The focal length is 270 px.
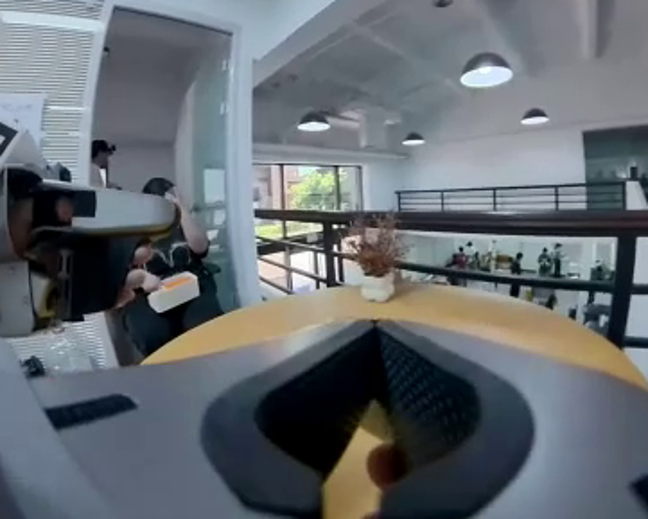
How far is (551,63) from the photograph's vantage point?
280.2 cm

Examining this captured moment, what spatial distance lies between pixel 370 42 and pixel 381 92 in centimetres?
172.4

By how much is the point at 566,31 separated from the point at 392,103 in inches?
139.29

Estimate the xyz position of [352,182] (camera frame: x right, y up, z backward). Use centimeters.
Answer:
(64.2, 177.2, -607.8)

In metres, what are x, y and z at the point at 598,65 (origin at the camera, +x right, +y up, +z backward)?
(4.700, 3.057, -2.353)

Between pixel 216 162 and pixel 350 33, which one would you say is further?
pixel 350 33

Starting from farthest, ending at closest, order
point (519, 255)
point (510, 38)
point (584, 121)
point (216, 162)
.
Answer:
point (519, 255), point (584, 121), point (510, 38), point (216, 162)

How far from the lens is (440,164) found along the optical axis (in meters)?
5.458

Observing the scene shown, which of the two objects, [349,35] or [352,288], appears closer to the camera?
[352,288]

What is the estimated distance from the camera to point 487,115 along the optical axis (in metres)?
4.284

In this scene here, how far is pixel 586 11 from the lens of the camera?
144.1cm

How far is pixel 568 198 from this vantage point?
11.923 feet

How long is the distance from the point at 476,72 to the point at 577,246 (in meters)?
4.933

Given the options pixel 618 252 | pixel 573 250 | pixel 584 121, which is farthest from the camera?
pixel 573 250

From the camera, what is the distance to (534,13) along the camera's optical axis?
1.810m

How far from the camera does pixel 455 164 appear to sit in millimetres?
5203

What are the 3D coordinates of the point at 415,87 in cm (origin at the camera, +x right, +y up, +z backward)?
(169.5, 325.3, -424.4)

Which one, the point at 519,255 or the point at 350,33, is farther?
the point at 519,255

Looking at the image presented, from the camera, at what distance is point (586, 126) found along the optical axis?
9.946ft

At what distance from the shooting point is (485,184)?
4775 millimetres

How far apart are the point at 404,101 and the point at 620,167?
4484 mm

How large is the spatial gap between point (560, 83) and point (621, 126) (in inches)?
54.73

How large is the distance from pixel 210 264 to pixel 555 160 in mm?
5531
